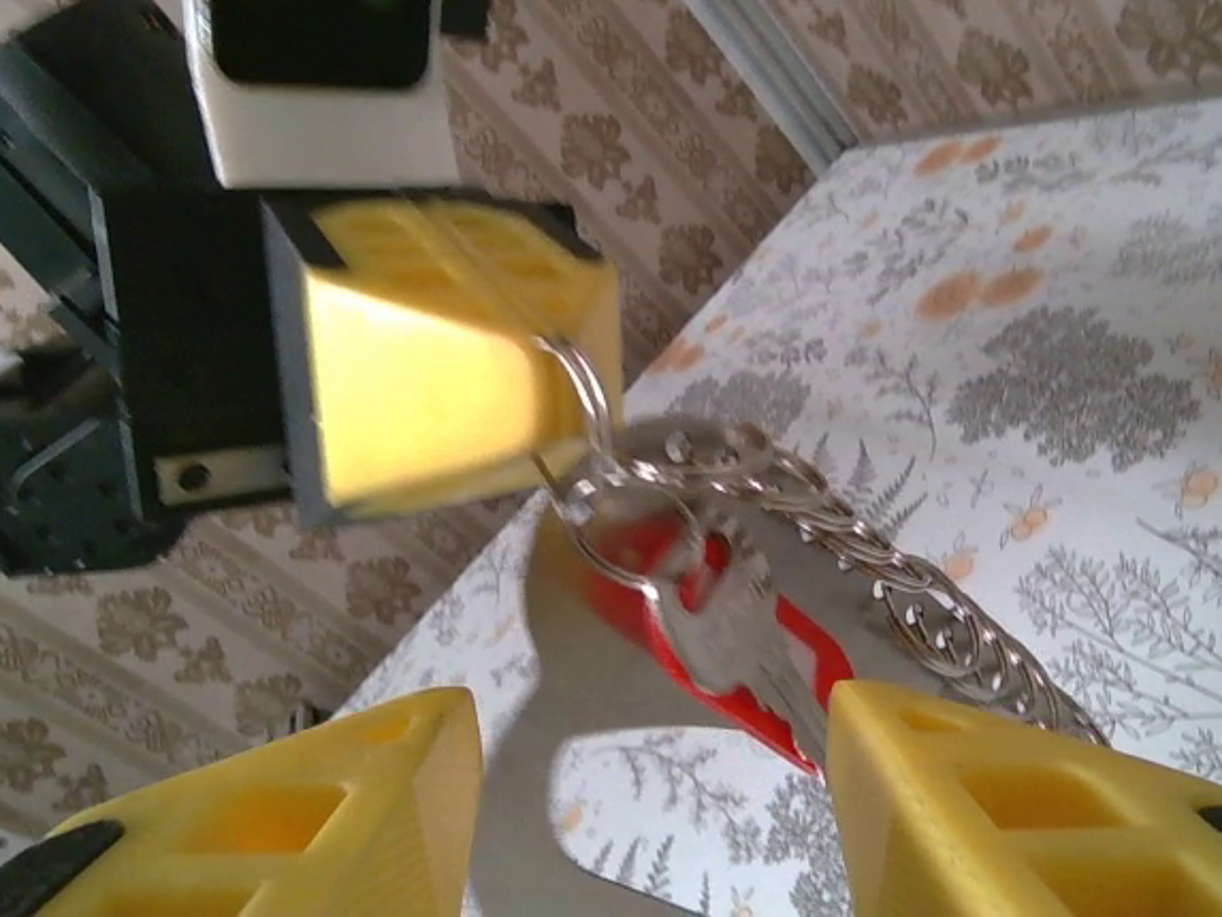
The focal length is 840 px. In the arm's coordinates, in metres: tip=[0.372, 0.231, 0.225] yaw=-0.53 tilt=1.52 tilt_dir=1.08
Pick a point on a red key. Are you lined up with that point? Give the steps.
Red key: pixel (824, 651)
Where the gripper would land if lowered straight down: below the image
Offset right in the image ≈ 0.012 m
Offset up in the image ≈ 0.019 m
Image right, in the arm's axes = (cos(yaw), sin(yaw)) = (cos(-0.53), sin(-0.53)) = (0.863, -0.506)
Image up, in the arm's axes = (-sin(yaw), cos(yaw)) = (0.506, 0.863)
Move = offset right × image right + offset up × image up = 0.012 × (0.863, -0.506) + 0.019 × (0.506, 0.863) = (0.020, 0.010) m
Goal = tip + move = (0.372, 0.231) + (0.020, 0.010) = (0.392, 0.241) m
Length of the move = √(0.020² + 0.010²) = 0.022 m
Lined up (within 0.02 m)? 0.022 ≥ 0.02, so no
